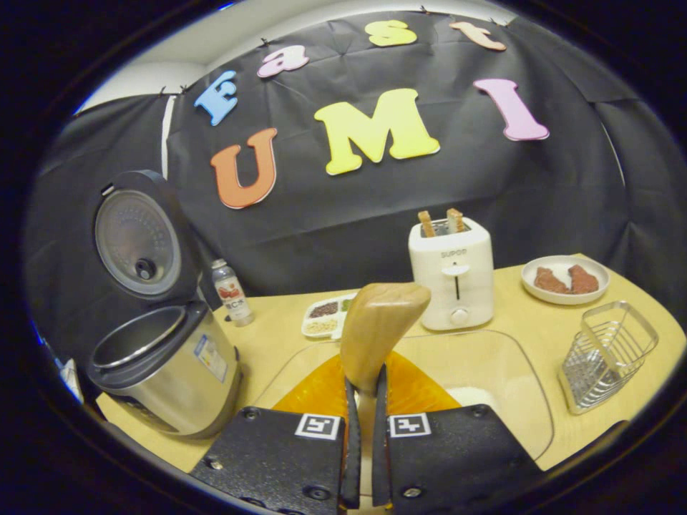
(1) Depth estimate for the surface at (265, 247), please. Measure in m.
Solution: 0.716 meters
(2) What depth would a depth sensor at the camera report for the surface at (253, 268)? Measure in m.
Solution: 0.729 meters
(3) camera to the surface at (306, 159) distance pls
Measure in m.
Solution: 0.656 meters
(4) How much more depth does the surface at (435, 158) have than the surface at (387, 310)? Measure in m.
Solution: 0.469 meters
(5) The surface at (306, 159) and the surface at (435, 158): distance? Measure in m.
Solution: 0.387 meters
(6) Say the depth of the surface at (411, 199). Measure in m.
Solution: 0.606 meters
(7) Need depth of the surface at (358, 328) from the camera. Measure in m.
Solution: 0.092 meters
